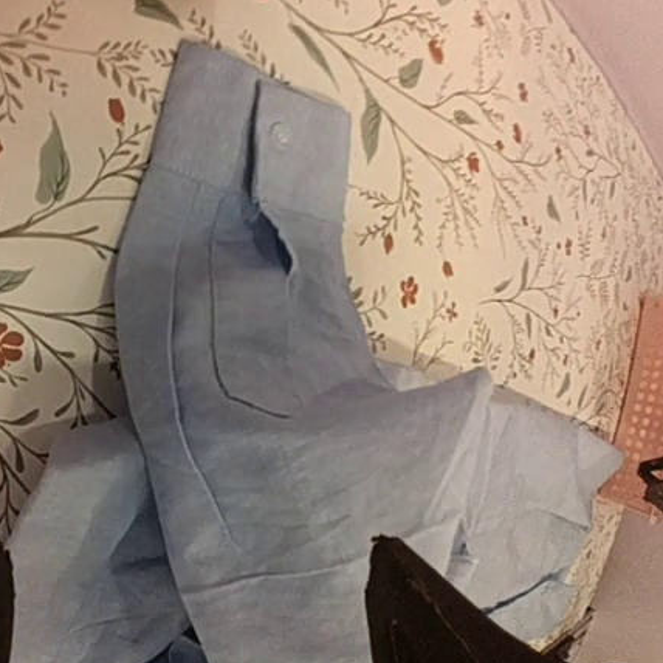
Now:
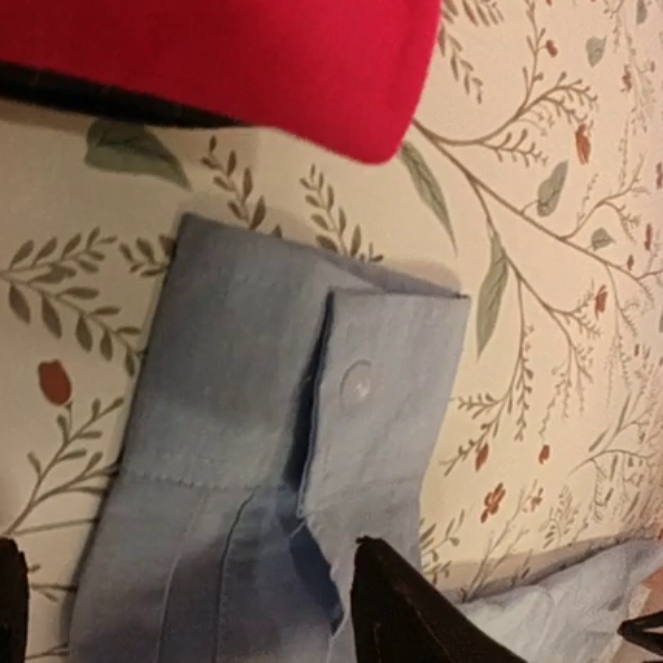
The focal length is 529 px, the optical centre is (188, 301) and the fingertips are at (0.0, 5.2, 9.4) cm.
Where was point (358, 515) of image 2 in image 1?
[299, 238]
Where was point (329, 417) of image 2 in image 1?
[264, 145]
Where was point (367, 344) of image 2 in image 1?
[283, 113]
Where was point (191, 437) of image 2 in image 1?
[188, 144]
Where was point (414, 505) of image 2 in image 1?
[339, 251]
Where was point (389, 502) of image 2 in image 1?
[319, 236]
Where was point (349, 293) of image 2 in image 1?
[267, 83]
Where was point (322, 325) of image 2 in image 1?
[255, 95]
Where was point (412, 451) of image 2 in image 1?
[327, 201]
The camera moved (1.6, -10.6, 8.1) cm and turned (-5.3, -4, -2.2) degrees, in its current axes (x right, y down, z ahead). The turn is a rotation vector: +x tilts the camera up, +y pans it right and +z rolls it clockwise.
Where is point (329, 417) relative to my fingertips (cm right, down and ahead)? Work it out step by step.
Match in image 1: (264, 145)
Lens distortion: small
Without the rotation = (264, 145) rotated by (5.3, 4, 2.2) degrees = (312, 92)
Shift in y = 92 − 417 = -325 px
Pixels from centre = 92 − 301 = -209 px
Depth = (focal length × move down − pixels from centre × move ahead) ÷ shift = (529 × (-10.6) − (-209) × 8.1) ÷ (-325) = (-5607.4 − (-1692.9)) ÷ (-325) = -3914.5 ÷ (-325) = 12.0 cm
Right of the camera ≈ 3.3 cm
Down from the camera ≈ 2.8 cm
Offset = (right, down, depth) − fingertips = (3.3, 2.8, 12.0) − (0.0, 5.2, 9.4) = (3.3, -2.4, 2.6) cm
Between the fingers? no
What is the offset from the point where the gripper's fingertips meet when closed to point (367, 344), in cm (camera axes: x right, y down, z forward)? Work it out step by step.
Match in image 1: (283, 113)
Lens distortion: small
Without the rotation = (283, 113) rotated by (5.3, 4, 2.2) degrees = (335, 57)
Shift in y = 57 − 344 = -287 px
Pixels from centre = 57 − 301 = -244 px
Depth = (focal length × move down − pixels from centre × move ahead) ÷ shift = (529 × (-10.6) − (-244) × 8.1) ÷ (-287) = (-5607.4 − (-1976.4)) ÷ (-287) = -3631 ÷ (-287) = 12.7 cm
Right of the camera ≈ 4.4 cm
Down from the camera ≈ 1.1 cm
Offset = (right, down, depth) − fingertips = (4.4, 1.1, 12.7) − (0.0, 5.2, 9.4) = (4.4, -4.1, 3.3) cm
Between the fingers? no
